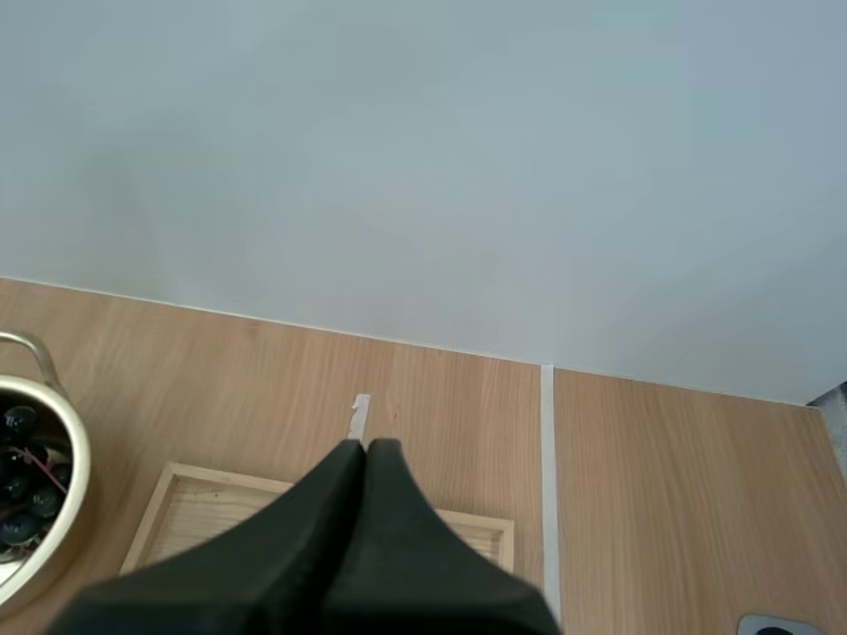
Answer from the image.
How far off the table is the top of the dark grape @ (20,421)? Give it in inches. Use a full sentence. Measured up from the table, the highest point of the dark grape @ (20,421) is at 2.8 inches.
